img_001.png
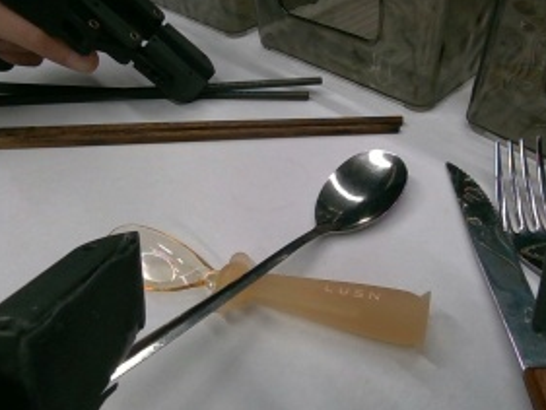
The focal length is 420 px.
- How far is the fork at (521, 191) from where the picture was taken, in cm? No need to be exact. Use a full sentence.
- Seen from the camera, the fork at (521, 191) lies at a depth of 18 cm.
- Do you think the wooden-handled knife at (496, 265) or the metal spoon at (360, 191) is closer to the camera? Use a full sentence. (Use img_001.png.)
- For the wooden-handled knife at (496, 265) versus the metal spoon at (360, 191), closer to the camera is the wooden-handled knife.
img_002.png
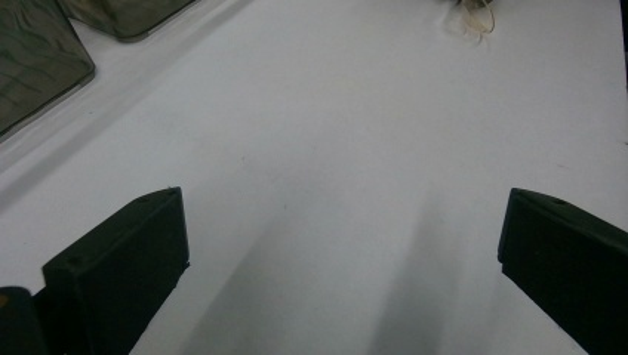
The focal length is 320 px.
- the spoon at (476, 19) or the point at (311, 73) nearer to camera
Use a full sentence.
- Between the spoon at (476, 19) and the point at (311, 73), the one closer to the camera is the point at (311, 73).
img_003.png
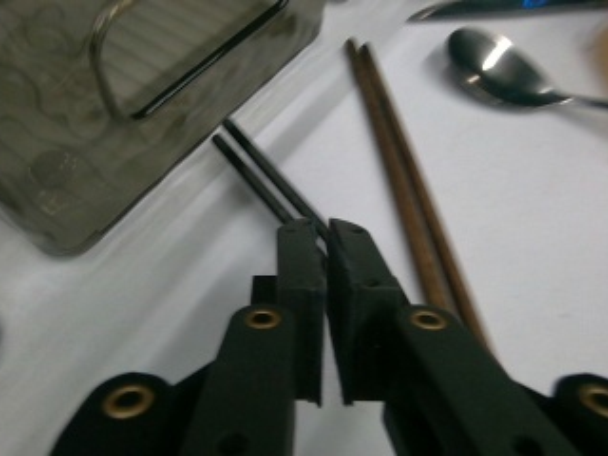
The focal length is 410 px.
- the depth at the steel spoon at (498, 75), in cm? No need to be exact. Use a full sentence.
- In camera coordinates, the steel spoon at (498, 75) has a depth of 17 cm.
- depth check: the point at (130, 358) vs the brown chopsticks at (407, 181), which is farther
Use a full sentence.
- Between the point at (130, 358) and the brown chopsticks at (407, 181), the greater distance from the camera belongs to the brown chopsticks at (407, 181).
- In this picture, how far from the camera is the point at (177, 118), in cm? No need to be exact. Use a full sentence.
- The point at (177, 118) has a depth from the camera of 13 cm.
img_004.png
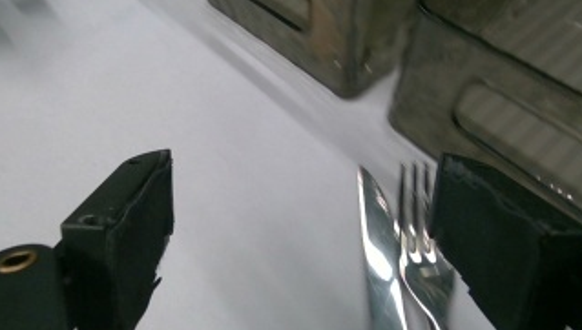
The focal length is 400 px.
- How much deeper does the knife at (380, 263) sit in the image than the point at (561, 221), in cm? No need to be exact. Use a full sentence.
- Depth-wise, the knife at (380, 263) exceeds the point at (561, 221) by 11 cm.
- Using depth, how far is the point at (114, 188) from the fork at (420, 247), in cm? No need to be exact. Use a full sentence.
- Measured in 3D, the distance from the point at (114, 188) to the fork at (420, 247) is 15 cm.
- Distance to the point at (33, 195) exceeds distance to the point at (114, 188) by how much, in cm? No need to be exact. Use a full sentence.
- The additional distance from the camera to the point at (33, 195), beyond the point at (114, 188), is 13 cm.
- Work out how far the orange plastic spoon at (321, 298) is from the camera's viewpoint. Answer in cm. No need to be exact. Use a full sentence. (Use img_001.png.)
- Seen from the camera, the orange plastic spoon at (321, 298) lies at a depth of 15 cm.
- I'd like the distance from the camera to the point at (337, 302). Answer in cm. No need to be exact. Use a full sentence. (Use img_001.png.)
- Measured from the camera, the point at (337, 302) is 15 cm away.
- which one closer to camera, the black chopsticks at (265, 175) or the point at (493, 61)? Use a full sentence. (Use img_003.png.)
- Looking at the black chopsticks at (265, 175) and the point at (493, 61), the camera sits closer to the black chopsticks at (265, 175).
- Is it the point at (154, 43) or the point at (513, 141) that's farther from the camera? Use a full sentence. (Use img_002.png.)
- In terms of distance to the camera, between the point at (154, 43) and the point at (513, 141) the larger belongs to the point at (154, 43).
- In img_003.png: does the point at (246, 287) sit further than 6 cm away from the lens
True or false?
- true
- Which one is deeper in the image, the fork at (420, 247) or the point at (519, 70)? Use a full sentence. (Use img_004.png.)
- Between the point at (519, 70) and the fork at (420, 247), the more distant from the lens is the fork at (420, 247).
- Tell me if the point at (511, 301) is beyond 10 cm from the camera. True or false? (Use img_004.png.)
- false
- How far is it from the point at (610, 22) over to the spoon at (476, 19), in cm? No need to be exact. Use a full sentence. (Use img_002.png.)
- As the crow flies, the point at (610, 22) to the spoon at (476, 19) is 10 cm.
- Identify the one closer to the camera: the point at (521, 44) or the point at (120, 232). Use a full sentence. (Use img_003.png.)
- Weighing the point at (521, 44) against the point at (120, 232) for camera distance, the nearer is the point at (120, 232).
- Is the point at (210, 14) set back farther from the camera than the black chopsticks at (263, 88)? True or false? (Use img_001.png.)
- true
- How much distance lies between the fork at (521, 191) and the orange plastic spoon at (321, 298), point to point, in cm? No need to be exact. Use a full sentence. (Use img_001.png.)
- The distance of the fork at (521, 191) from the orange plastic spoon at (321, 298) is about 11 cm.
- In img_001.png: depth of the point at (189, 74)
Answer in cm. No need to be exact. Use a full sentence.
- The camera is separated from the point at (189, 74) by 26 cm.
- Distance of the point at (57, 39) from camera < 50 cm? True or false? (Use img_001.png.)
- true
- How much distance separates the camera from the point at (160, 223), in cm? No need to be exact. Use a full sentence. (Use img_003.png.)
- The depth at the point at (160, 223) is 13 cm.
